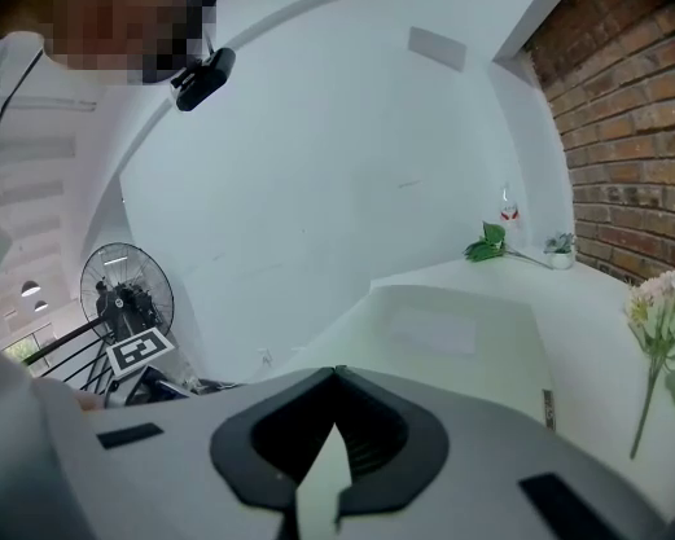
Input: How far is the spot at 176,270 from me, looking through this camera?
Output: 112.2 centimetres.
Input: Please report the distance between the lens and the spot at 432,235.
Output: 73.4 centimetres.
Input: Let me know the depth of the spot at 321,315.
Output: 94.9 centimetres.
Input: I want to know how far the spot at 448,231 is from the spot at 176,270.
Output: 160.9 centimetres.
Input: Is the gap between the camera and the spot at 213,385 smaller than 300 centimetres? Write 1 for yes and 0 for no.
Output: 1
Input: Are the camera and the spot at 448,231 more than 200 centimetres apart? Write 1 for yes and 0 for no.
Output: 0
